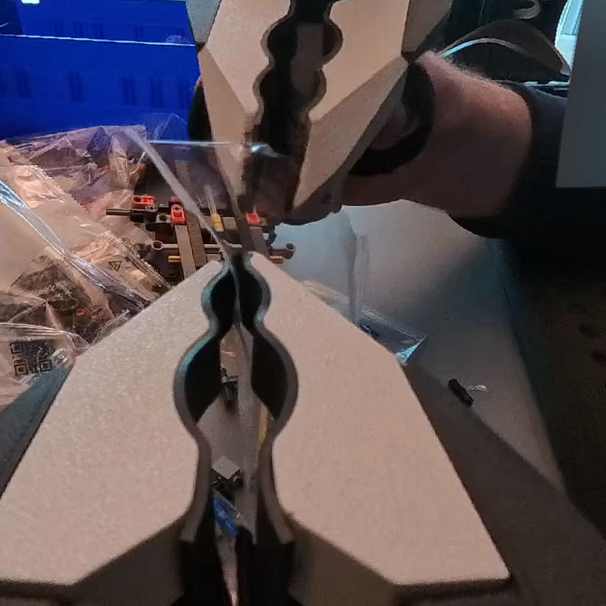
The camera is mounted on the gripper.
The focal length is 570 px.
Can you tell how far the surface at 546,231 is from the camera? Maybe 347 mm.
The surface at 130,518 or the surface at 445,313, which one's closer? The surface at 130,518 is the nearer one.
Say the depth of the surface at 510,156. Maybe 316 mm.
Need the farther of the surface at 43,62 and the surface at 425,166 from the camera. That's the surface at 43,62.
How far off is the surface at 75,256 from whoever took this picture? It's roughly 310 mm from the lens.
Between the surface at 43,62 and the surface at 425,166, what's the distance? 337 mm
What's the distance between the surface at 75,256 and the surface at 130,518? ~271 mm
